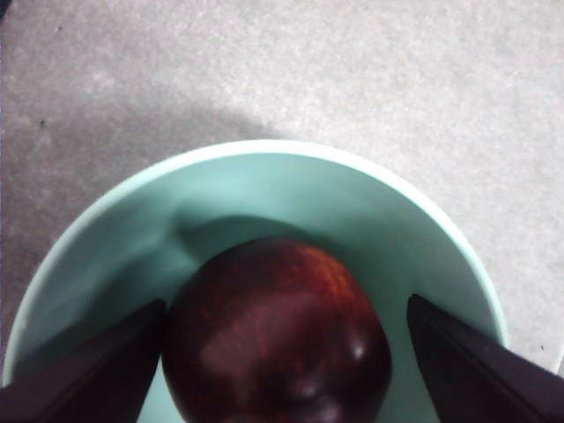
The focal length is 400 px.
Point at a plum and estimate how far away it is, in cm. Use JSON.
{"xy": [278, 330], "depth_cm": 9.5}
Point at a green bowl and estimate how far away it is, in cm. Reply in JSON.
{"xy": [265, 189], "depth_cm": 12.4}
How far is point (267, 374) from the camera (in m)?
0.091
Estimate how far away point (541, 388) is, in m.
0.073
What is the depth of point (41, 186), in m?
0.142
